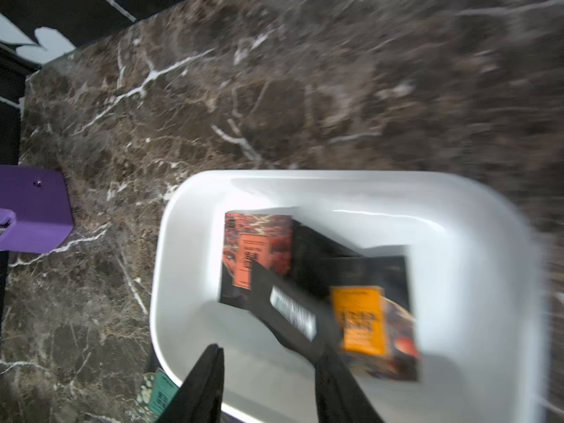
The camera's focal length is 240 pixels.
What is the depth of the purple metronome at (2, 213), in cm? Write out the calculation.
True size ~ 11.3 cm
Edges: (2, 165), (2, 251)
Size in the image = 251 - 165 = 86 px
Distance = focal length * true size / size in the image = 240 * 11.3 / 86 = 31.5 cm
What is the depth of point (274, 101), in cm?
24.7
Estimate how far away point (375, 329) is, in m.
0.18
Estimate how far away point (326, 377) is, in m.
0.07
